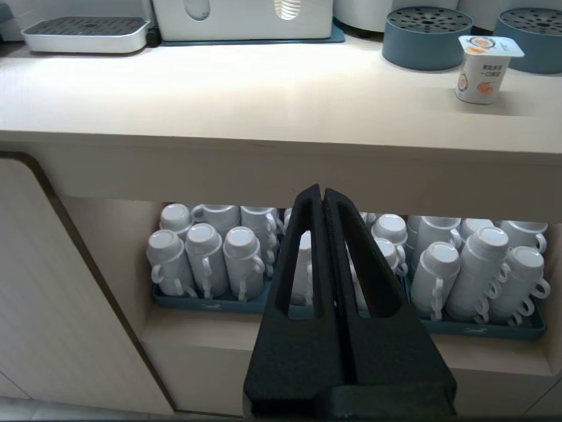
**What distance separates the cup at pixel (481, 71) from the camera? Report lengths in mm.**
440mm

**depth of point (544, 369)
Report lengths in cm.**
72.0cm

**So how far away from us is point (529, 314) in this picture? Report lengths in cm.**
77.3cm

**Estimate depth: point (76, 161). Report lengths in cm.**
47.7cm

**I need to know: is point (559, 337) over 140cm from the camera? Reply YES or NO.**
NO

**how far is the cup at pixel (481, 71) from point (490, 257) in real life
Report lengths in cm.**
35.8cm

